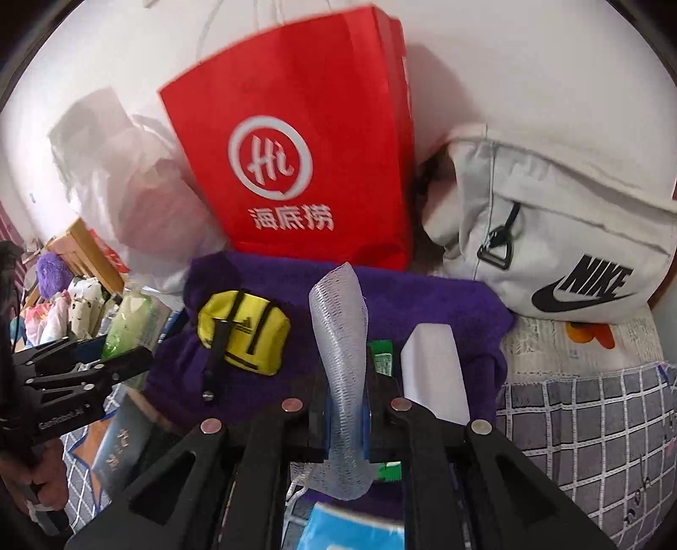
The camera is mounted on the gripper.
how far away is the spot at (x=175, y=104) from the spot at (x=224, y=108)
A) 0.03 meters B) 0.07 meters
B) 0.07 meters
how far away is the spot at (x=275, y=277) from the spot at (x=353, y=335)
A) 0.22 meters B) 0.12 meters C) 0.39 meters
A) 0.22 meters
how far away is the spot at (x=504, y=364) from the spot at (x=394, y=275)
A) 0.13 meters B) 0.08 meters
A) 0.13 meters
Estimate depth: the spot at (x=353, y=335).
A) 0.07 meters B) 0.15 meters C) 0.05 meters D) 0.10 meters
D) 0.10 meters
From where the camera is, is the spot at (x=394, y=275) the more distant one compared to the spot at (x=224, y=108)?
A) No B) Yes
B) Yes
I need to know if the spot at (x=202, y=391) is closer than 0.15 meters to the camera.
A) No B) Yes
A) No
